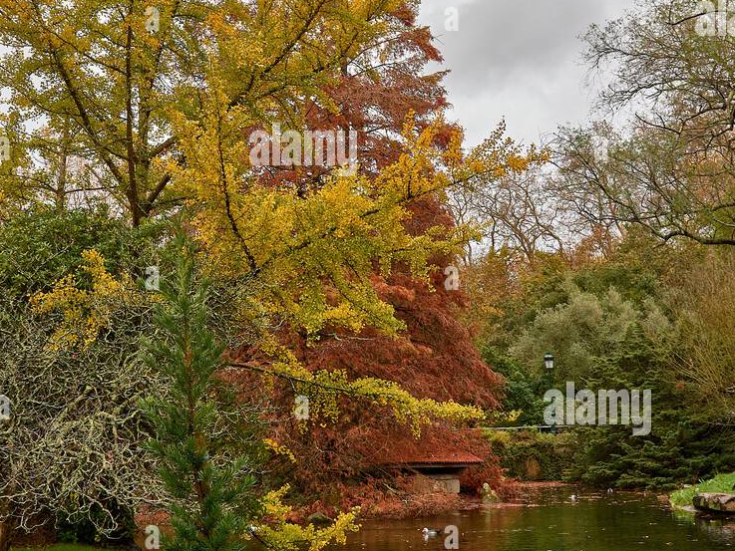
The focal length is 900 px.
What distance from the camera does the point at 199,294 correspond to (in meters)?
5.83

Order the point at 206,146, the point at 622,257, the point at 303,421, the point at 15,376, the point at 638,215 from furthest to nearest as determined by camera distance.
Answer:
the point at 622,257 > the point at 638,215 > the point at 303,421 > the point at 15,376 > the point at 206,146

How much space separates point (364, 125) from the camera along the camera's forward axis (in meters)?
17.9

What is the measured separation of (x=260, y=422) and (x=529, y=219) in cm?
3662

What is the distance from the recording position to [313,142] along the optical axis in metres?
15.5

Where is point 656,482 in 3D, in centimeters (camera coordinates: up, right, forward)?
(-600, 840, 2761)

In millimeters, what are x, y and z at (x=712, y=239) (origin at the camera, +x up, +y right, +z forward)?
(792, 7266, 19581)

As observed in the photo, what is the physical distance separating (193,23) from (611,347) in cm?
2548

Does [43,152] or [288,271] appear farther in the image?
[43,152]

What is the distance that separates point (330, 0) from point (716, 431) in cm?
2348

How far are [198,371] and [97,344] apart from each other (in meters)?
4.71

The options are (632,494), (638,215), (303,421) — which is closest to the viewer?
(303,421)

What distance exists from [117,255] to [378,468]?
8134mm

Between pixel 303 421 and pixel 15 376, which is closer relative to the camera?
pixel 15 376

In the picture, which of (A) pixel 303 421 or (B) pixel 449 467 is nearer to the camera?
(A) pixel 303 421

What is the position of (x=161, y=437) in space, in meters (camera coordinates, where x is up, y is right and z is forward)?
(-1.09, -1.39, 6.07)

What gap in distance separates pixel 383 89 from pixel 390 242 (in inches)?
417

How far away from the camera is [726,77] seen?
18695 millimetres

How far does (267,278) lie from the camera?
8.14m

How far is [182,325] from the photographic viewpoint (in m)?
5.61

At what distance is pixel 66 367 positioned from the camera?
989 centimetres

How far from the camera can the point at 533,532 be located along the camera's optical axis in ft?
58.4

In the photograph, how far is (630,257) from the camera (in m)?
34.6
